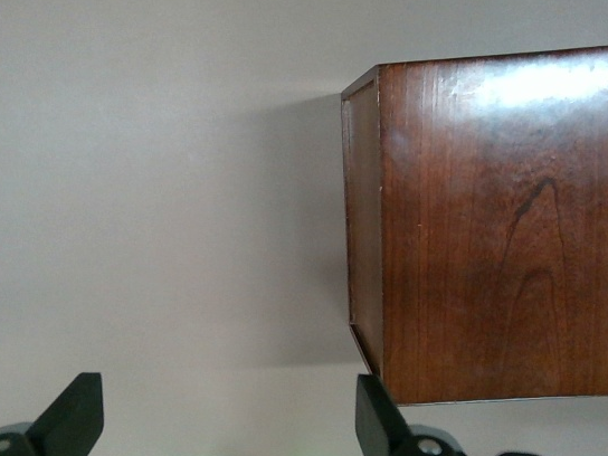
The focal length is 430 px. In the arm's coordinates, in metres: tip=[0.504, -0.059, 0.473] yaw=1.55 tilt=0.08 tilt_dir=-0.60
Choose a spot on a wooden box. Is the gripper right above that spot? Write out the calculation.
Wooden box: at (477, 157)
Spot straight below the gripper: (263, 226)
Error right in the image ≈ 0.208 m
Error up in the image ≈ 0.091 m
Image right, in the arm's axes = (cos(yaw), sin(yaw)) = (cos(1.55), sin(1.55)) = (0.021, 1.000)
Image up, in the arm's axes = (-sin(yaw), cos(yaw)) = (-1.000, 0.021)
Move = error right × image right + error up × image up = 0.208 × (0.021, 1.000) + 0.091 × (-1.000, 0.021) = (-0.087, 0.210) m
Target = tip + move = (0.504, -0.059) + (-0.087, 0.210) = (0.417, 0.151) m
Distance to move = √((-0.087)² + 0.210²) = 0.227 m
Lined up (within 0.02 m)? 0.227 ≥ 0.02, so no
